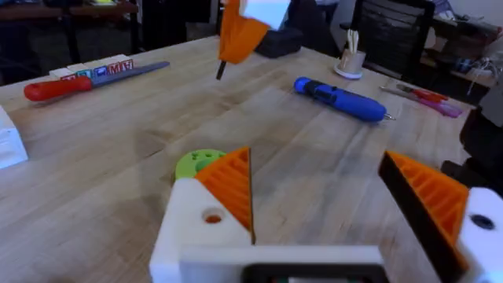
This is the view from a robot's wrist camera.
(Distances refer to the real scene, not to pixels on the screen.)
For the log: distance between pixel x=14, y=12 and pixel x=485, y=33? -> 219.1 centimeters
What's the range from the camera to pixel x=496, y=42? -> 162.3 centimeters
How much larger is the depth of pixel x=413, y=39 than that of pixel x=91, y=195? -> 119.1 centimeters
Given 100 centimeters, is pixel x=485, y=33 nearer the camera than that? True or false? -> false
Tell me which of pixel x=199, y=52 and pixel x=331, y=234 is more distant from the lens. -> pixel x=199, y=52
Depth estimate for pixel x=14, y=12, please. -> 111.4 centimeters
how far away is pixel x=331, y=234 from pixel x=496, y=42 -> 194.4 centimeters
